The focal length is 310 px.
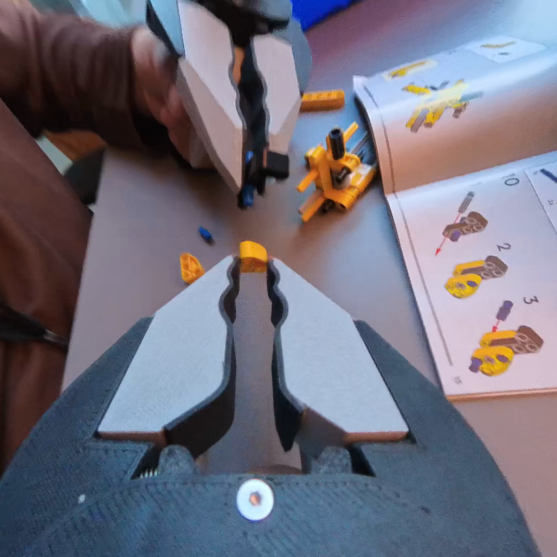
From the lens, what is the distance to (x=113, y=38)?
25.3 cm

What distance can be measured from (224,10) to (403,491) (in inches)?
8.69

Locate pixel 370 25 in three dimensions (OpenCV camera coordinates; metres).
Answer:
(0.079, -0.223, 0.289)

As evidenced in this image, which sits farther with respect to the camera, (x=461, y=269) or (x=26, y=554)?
(x=461, y=269)

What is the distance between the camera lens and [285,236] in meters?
0.210

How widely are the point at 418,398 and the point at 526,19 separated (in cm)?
29.7

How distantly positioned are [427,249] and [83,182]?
0.435 m

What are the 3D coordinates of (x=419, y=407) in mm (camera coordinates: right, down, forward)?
(31, 29, 71)

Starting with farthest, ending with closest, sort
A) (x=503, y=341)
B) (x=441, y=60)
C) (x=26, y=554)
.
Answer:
(x=441, y=60)
(x=503, y=341)
(x=26, y=554)

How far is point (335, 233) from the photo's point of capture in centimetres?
20.0

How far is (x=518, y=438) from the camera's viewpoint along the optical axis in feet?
0.425

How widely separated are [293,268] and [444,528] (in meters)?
0.157

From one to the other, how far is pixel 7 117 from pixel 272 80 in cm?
25.0

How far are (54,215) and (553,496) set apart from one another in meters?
0.363

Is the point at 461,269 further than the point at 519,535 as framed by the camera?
Yes

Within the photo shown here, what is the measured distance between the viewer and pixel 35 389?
0.702 ft

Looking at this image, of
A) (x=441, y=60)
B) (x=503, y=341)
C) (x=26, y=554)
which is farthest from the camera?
(x=441, y=60)

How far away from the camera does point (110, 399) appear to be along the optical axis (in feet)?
0.217

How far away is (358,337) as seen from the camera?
90mm

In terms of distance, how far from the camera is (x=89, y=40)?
10.25 inches

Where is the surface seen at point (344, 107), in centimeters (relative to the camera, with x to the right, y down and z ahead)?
(5.0, -13.3, 25.1)

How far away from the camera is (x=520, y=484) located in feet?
0.403
